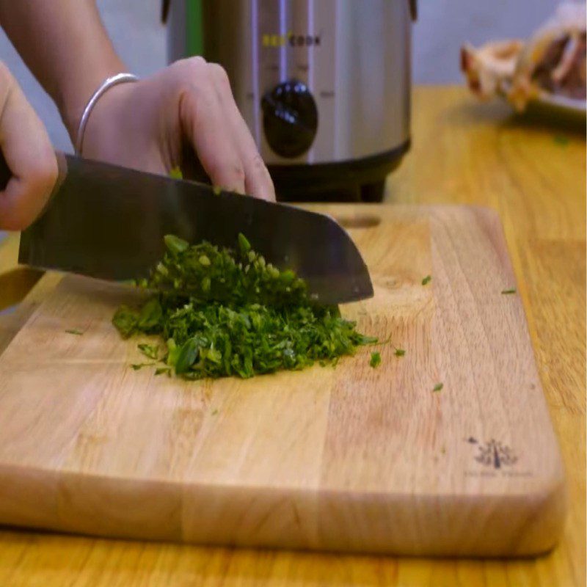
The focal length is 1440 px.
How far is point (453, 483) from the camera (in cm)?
61.7
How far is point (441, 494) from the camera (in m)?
0.612
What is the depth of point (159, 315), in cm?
75.0
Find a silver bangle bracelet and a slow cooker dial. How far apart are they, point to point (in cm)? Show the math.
Silver bangle bracelet: pixel (95, 100), depth ≈ 82.9 cm
Slow cooker dial: pixel (290, 118), depth ≈ 90.6 cm
Difference across the image ≈ 11.2 cm
Depth difference = 90.6 - 82.9 = 7.7 cm
Total distance = √(difference across the image² + depth difference²) = √(11.2² + 7.7²) = 13.6 cm
